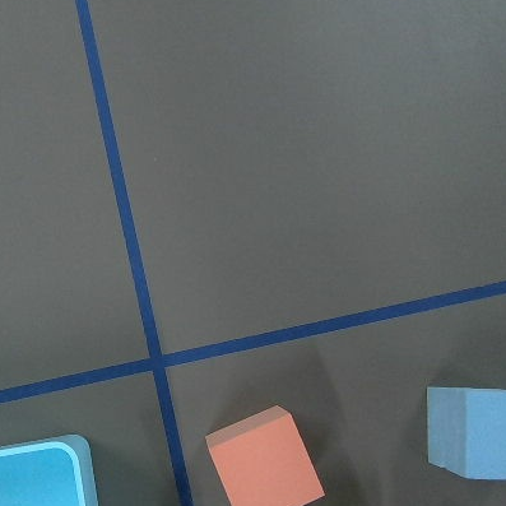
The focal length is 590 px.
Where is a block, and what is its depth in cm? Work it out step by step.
Pixel: (269, 478)
Edges: (223, 484), (305, 449)
Span in the image = √((305 - 223)² + (484 - 449)²) = 89 px
Real span ≈ 6.1 cm
Depth = focal length · real span / span in the image = 590 · 6.1 / 89 = 40.4 cm
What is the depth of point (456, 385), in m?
0.471
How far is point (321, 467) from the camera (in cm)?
46.5
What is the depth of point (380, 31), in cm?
49.7
